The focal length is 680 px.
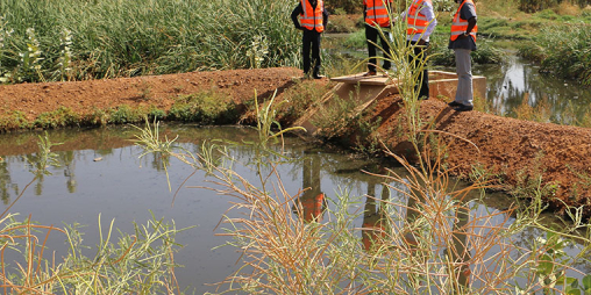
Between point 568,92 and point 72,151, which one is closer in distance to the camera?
point 72,151

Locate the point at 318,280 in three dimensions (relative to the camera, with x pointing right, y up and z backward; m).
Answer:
(0.07, -0.43, -2.20)

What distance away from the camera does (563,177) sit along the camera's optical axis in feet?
23.0

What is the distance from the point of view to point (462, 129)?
8.66 metres

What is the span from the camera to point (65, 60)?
12883mm

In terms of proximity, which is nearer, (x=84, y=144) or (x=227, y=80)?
(x=84, y=144)

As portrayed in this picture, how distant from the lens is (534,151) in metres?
7.59

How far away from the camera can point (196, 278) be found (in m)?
4.98

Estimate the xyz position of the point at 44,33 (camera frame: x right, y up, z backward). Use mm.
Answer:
(-4781, 2207, -13418)

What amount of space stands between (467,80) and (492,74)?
10.4 meters

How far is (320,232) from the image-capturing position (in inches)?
105

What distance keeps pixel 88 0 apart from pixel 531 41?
15.2 meters

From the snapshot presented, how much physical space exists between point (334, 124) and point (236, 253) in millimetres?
4565

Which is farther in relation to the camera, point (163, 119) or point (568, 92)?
point (568, 92)

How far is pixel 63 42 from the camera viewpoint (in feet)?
43.1

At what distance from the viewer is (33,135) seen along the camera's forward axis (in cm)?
1064

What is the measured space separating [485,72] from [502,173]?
1233 centimetres

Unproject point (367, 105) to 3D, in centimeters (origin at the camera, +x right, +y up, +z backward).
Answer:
(103, 61, -967)

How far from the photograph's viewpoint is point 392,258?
236cm

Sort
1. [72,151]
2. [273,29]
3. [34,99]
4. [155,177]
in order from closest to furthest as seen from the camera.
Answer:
[155,177] < [72,151] < [34,99] < [273,29]

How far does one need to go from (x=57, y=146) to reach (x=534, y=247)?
8627 millimetres

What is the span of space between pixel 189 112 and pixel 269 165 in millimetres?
9532

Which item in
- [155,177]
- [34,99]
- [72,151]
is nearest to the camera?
[155,177]
